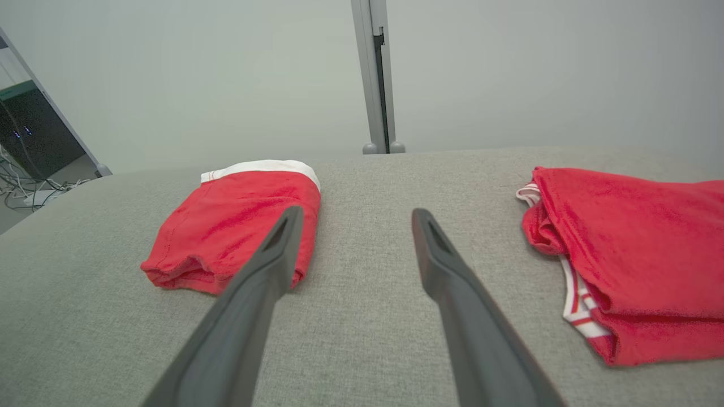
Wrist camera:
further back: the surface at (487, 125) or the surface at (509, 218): The surface at (487, 125)
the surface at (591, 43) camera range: 20 inches
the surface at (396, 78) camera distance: 24 inches
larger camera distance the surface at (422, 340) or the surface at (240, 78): The surface at (240, 78)
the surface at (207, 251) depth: 9 inches
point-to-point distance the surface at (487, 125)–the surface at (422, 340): 23 inches
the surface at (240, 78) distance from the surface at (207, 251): 23 inches
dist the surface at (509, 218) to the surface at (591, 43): 19 inches
